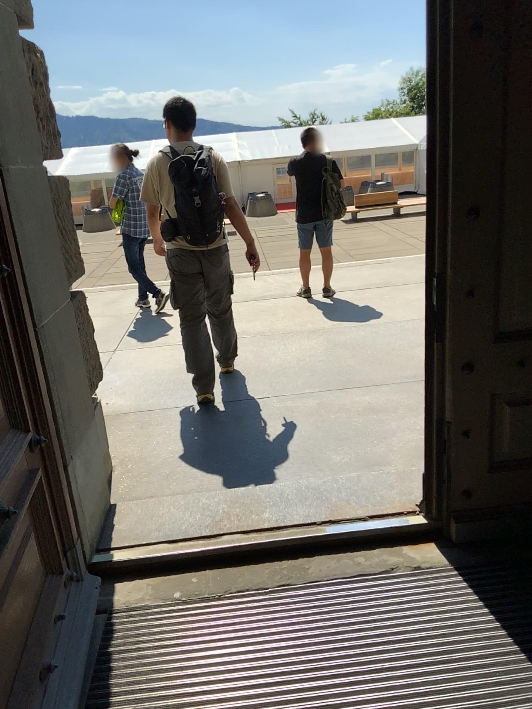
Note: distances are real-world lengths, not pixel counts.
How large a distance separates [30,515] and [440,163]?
1.62 m

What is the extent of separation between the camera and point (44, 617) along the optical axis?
1.66 metres

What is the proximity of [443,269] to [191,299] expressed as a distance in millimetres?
1965

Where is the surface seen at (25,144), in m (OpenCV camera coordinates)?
(-0.78, -0.66, 1.91)

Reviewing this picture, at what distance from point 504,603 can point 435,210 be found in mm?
1294

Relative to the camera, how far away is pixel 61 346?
2133 millimetres

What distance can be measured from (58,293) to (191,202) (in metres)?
1.34

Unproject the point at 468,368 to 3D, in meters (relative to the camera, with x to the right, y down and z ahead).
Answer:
(0.71, 0.08, 2.05)

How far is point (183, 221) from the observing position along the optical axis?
338 cm

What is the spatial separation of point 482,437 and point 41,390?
1509 millimetres

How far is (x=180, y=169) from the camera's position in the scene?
323cm

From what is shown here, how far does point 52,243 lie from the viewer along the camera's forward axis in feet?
7.18

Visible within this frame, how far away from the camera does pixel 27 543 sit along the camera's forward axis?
1.61 metres

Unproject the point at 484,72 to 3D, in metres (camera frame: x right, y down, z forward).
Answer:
(0.66, -0.83, 1.78)

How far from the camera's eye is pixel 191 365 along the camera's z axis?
3.60 metres

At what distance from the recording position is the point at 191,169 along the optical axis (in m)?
3.24

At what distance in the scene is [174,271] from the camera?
363cm
